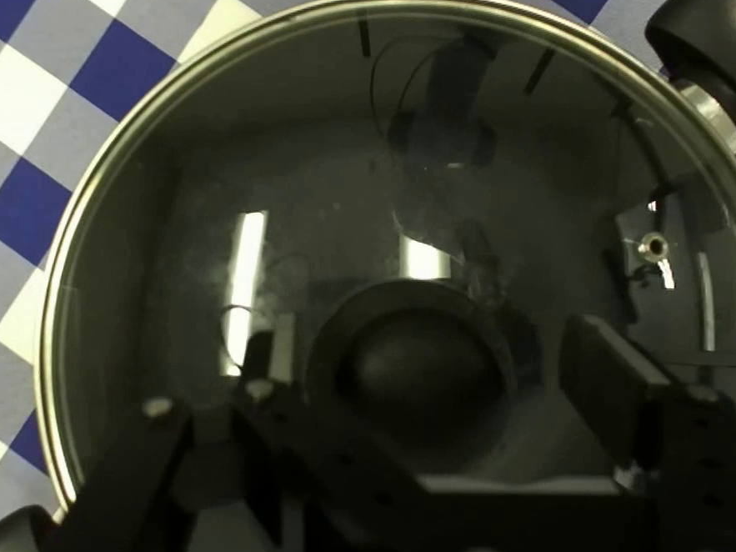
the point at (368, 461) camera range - 9.5 centimeters.
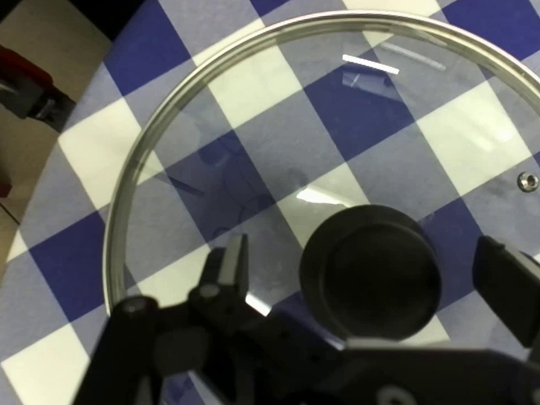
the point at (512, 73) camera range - 19.4 centimeters.
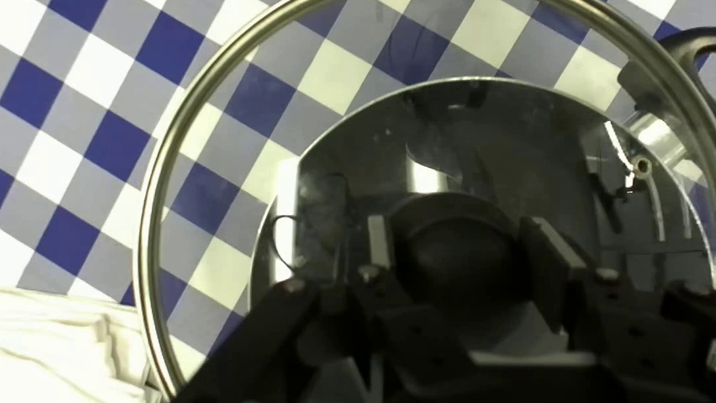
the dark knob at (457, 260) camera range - 14.9 centimeters.
